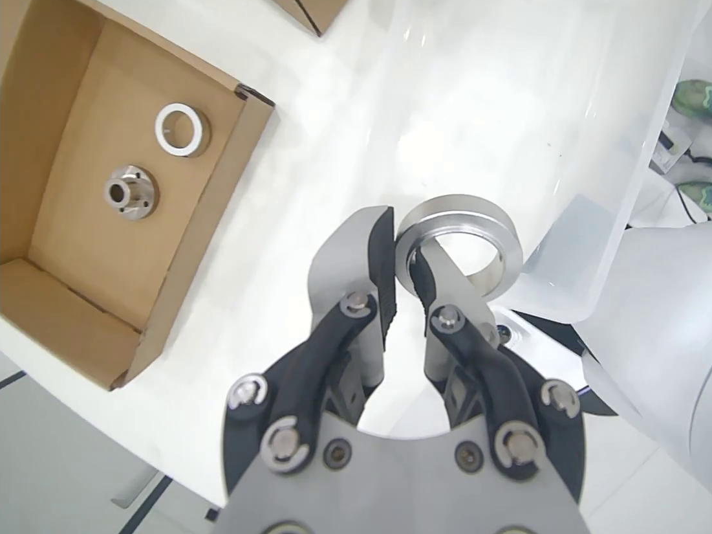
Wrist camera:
Could a parallel gripper set to 0.025 metres close around the flanged hub?
=> No.
Distance of the flanged hub from the lens? Use a full sentence.
=> The distance from the camera to the flanged hub is 0.295 metres.
